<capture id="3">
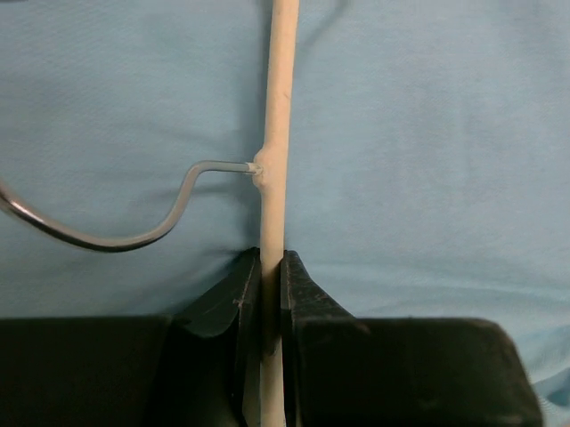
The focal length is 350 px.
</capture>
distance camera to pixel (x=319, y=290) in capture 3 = 10 cm
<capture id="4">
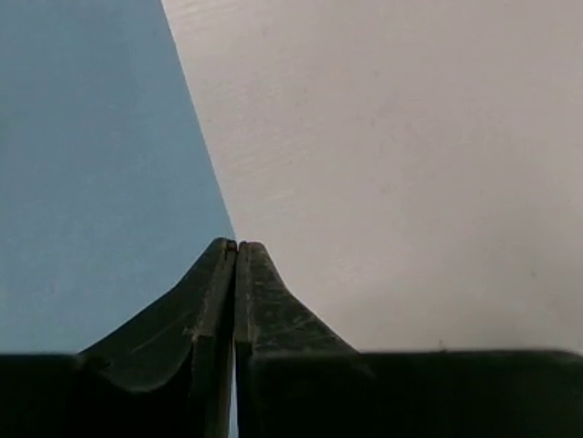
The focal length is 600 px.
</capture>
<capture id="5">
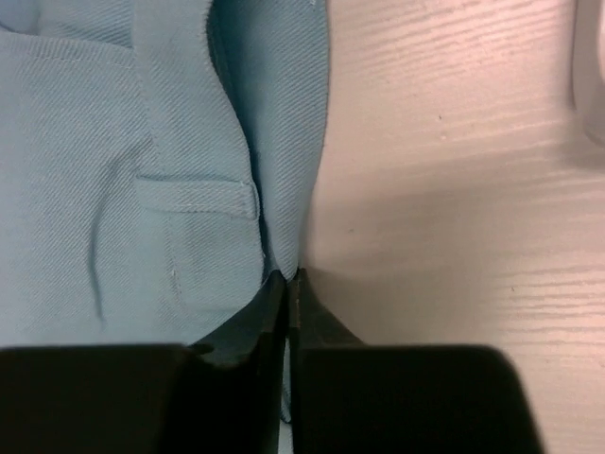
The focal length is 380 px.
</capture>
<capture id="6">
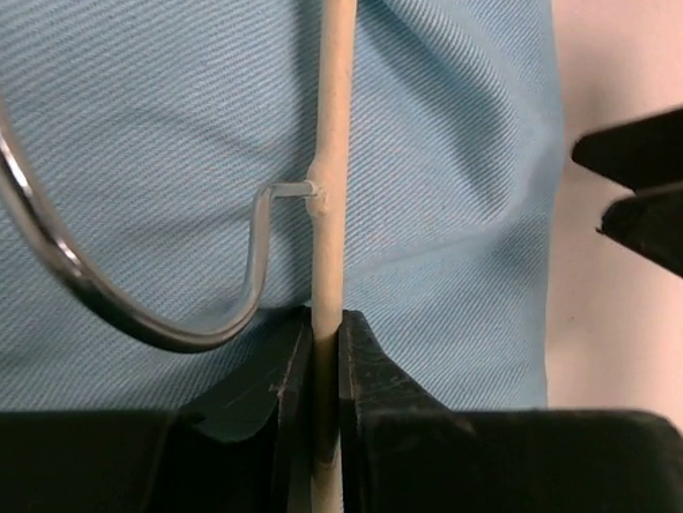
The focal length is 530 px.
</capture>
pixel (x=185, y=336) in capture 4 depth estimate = 9 cm
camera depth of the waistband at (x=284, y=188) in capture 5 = 13 cm
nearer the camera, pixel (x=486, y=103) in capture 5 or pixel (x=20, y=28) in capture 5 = pixel (x=486, y=103) in capture 5
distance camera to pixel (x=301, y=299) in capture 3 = 9 cm
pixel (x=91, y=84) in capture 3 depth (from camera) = 10 cm
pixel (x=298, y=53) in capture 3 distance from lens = 13 cm
